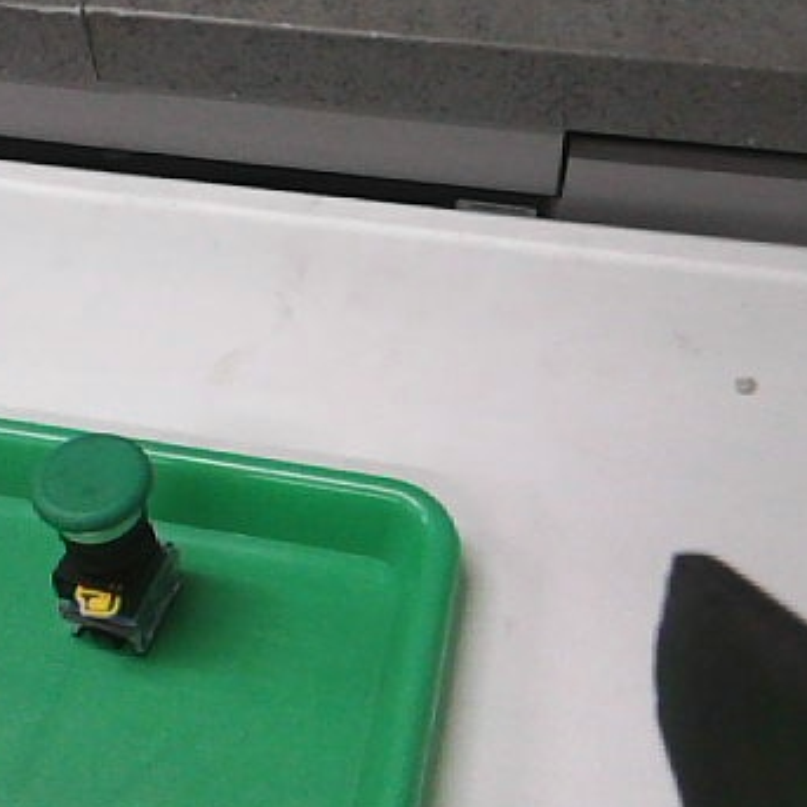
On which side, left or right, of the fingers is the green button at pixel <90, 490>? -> Left, as far as I can tell.
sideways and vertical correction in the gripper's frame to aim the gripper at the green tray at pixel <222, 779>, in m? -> Shift 0.030m left and 0.196m down.
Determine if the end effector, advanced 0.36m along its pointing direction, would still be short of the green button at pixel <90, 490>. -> no
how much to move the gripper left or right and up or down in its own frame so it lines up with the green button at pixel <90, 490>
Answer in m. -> Move the gripper 0.071m left and 0.102m down.
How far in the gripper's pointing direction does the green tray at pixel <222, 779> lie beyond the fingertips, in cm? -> That'd be 20.6cm.
